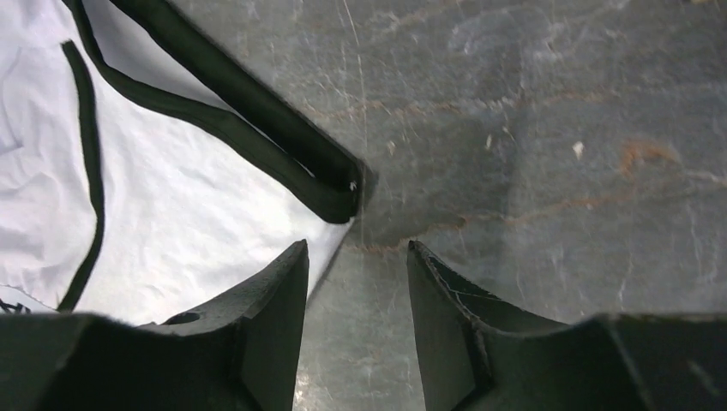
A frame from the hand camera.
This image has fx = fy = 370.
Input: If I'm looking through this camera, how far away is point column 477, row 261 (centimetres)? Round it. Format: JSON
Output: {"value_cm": 16}
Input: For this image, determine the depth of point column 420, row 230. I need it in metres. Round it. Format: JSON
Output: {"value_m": 0.16}
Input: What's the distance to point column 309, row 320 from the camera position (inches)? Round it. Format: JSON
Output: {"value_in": 7}
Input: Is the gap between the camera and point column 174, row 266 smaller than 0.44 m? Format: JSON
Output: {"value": true}
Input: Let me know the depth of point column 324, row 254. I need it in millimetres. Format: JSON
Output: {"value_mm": 175}
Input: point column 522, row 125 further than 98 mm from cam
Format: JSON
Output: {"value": true}
